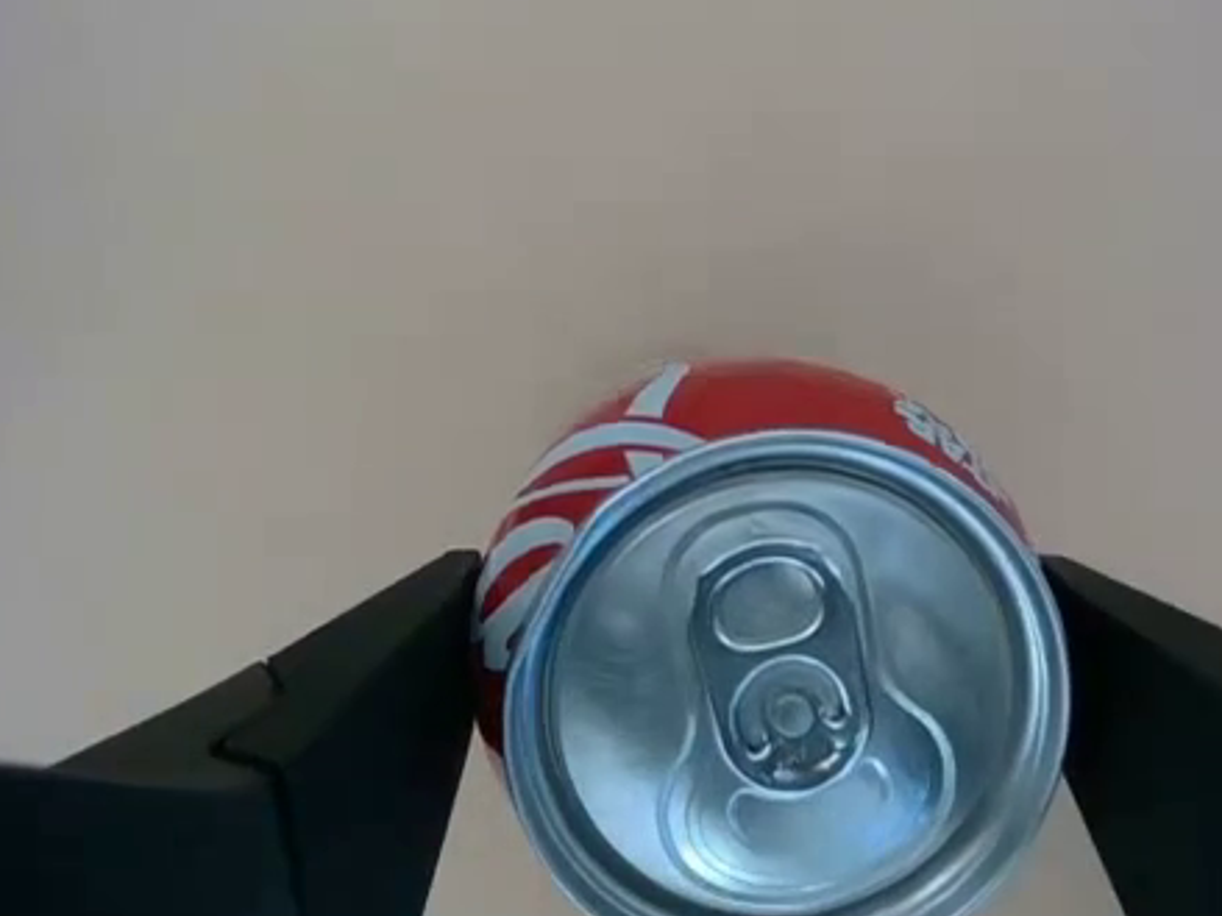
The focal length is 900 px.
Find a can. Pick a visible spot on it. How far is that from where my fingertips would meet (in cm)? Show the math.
Where the fingertips would meet: at (757, 598), depth ≈ 10.9 cm
Can: at (769, 644), depth ≈ 8.5 cm
Ahead = object depth - fingertip depth = 8.5 - 10.9 = -2.4 cm
Right of the fingertips ≈ -0.1 cm
Down from the fingertips ≈ 0.0 cm
Total distance = √(ahead² + right² + down²) = √((-2.4)² + (-0.1)² + 0.0²) = 2.4 cm
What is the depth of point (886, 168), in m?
0.157
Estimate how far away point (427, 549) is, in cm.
17.6
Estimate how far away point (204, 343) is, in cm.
18.8
